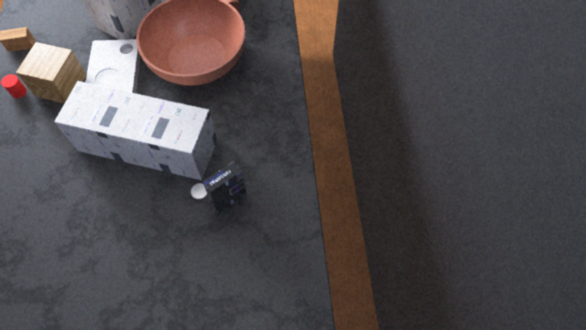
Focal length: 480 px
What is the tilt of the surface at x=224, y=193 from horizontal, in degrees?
90°
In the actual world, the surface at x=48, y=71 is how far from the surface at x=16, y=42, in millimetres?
140 mm
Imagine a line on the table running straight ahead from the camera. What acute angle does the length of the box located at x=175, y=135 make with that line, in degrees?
76°
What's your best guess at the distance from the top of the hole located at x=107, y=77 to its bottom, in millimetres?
3 mm
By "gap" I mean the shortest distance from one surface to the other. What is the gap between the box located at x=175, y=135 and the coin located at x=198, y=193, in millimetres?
6 mm
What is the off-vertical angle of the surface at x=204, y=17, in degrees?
39°
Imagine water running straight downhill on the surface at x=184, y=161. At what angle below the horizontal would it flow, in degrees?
90°
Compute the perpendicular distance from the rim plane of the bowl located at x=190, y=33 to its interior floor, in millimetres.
56 mm
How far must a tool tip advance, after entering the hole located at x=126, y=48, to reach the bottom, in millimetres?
11 mm
